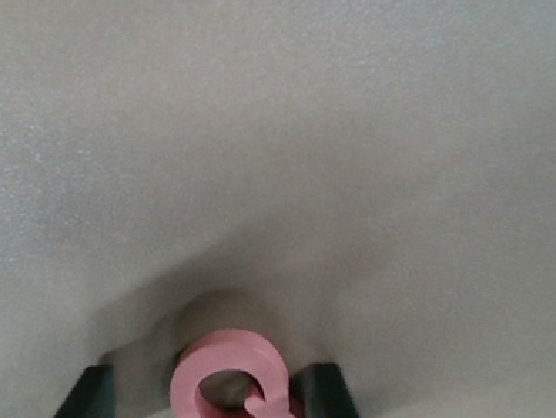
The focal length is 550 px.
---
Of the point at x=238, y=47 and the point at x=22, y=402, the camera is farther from the point at x=22, y=402.
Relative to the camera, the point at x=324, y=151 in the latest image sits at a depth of 5.5 in.
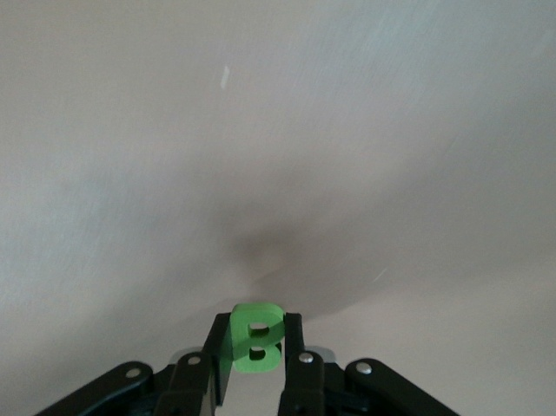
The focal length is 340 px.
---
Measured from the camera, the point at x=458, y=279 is 6.9 in away.
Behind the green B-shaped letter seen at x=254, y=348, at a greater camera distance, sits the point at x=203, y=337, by 1.3 in.
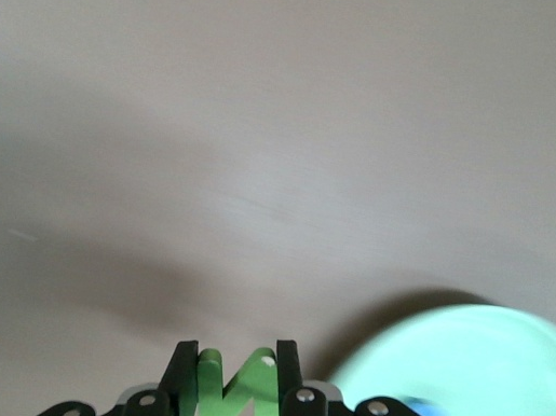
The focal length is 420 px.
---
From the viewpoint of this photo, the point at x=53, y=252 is 8.1 in away.
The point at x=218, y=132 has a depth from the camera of 8.7 in.
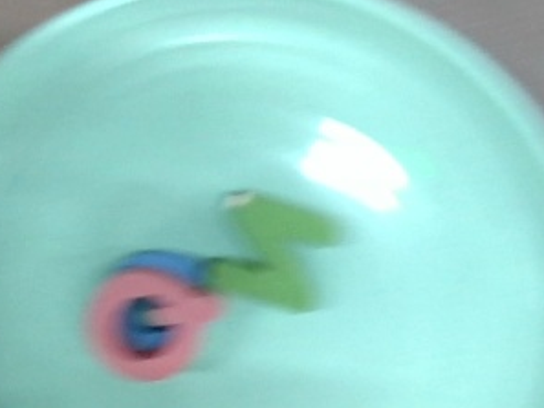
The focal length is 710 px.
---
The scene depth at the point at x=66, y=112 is 7.5 in.
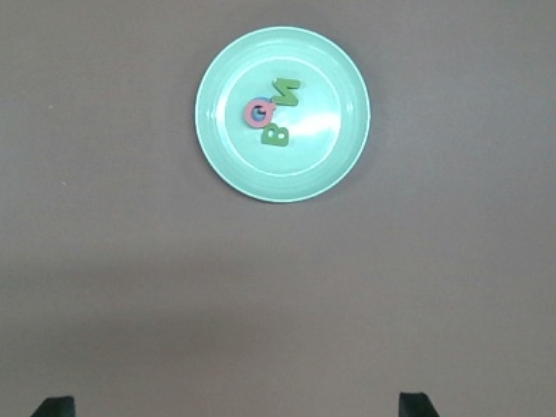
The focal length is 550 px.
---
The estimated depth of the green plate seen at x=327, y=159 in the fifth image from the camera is 25.0 in.
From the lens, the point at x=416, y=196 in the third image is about 9.8 in away.
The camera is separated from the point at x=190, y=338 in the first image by 6.0 in.
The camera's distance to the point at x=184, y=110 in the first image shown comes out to 5.4 in.
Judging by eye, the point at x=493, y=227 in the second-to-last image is 7.8 in from the camera.
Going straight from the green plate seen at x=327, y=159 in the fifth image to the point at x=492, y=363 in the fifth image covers 12.4 in.
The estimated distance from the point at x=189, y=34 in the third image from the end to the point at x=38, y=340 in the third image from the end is 6.9 in.
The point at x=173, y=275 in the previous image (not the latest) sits 7.8 in from the camera.
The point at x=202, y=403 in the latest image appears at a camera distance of 26.0 in.
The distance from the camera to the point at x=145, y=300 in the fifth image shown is 25.7 in.
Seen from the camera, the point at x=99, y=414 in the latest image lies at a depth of 26.0 in.
